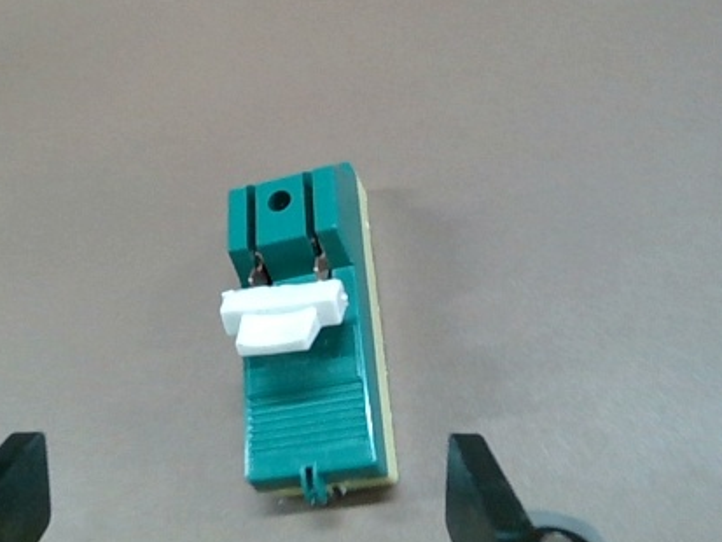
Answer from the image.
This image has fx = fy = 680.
the depth at the spot at pixel 49,219? About 33.0 cm
Is the spot at pixel 509,41 at a shallower depth than the load switch located at 310,329? Yes or no? No
which one is more distant the spot at pixel 383,140 or the spot at pixel 717,313 The spot at pixel 383,140
What's the range from the camera to the spot at pixel 11,60? About 40.7 cm
